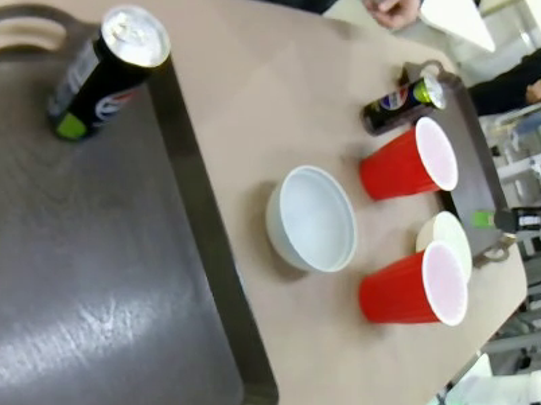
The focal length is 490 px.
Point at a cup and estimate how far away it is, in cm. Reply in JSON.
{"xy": [416, 162], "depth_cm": 56.7}
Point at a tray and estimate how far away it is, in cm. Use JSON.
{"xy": [74, 319], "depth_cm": 36.1}
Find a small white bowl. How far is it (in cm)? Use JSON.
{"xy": [308, 218], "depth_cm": 55.5}
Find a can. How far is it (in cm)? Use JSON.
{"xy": [105, 77], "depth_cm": 30.9}
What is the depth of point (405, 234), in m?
0.72
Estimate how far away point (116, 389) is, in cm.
37.5
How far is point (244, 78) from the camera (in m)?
0.55
